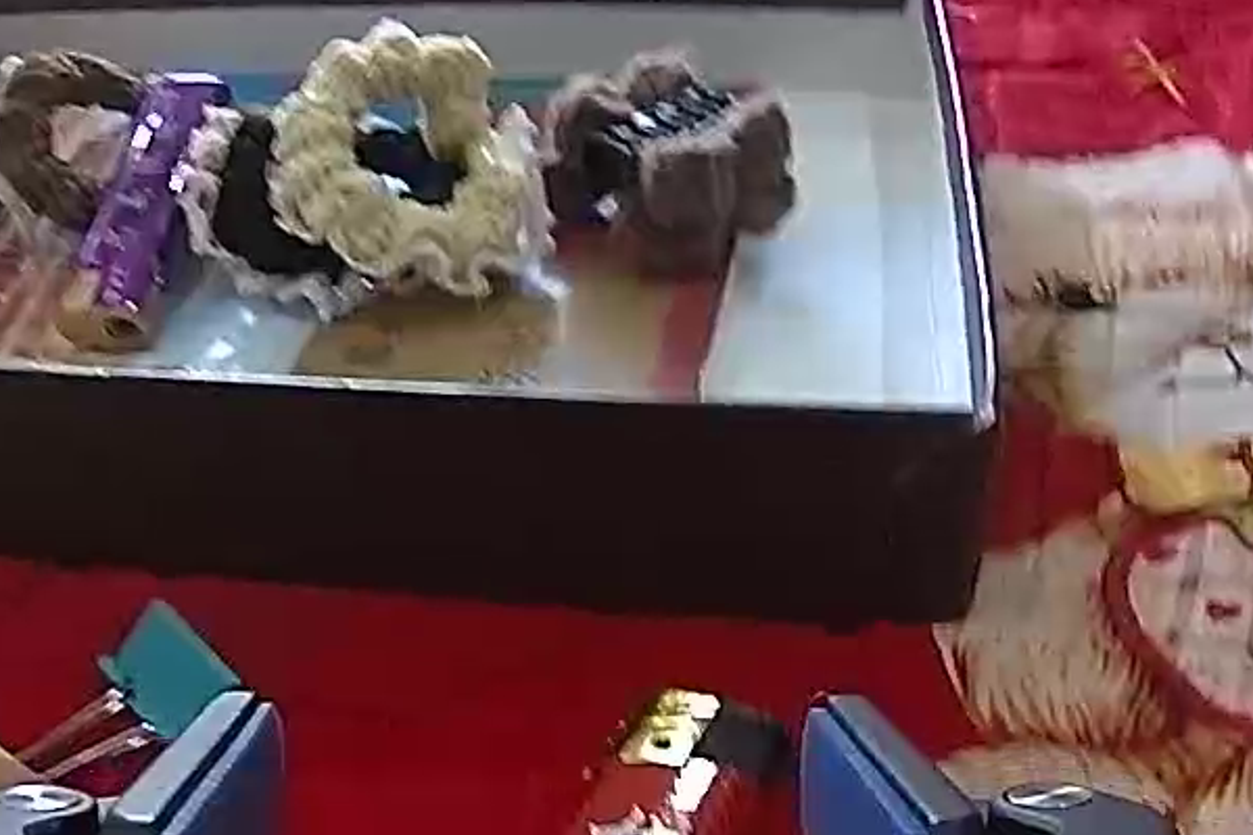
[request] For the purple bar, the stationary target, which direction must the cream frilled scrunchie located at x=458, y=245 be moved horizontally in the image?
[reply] Left
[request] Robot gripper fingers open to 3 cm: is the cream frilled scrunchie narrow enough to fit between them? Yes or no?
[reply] No
